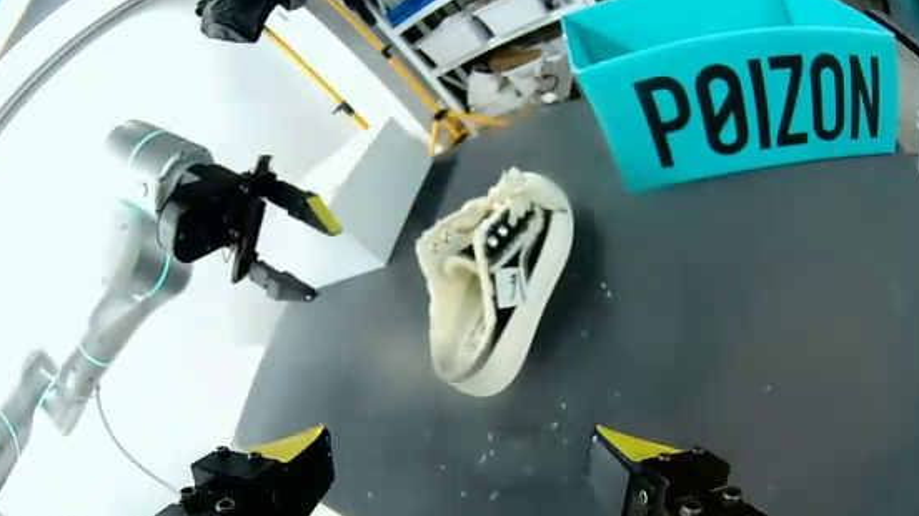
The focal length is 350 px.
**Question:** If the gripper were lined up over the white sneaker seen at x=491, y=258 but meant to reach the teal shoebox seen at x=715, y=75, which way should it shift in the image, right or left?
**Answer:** right

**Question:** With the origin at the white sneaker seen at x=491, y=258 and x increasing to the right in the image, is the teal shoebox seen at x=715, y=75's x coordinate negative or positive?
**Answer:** positive

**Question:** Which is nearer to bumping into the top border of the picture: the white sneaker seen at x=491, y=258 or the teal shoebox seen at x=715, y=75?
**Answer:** the teal shoebox

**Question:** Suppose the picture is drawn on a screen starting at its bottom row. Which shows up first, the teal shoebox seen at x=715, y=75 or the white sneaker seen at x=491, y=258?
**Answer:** the white sneaker

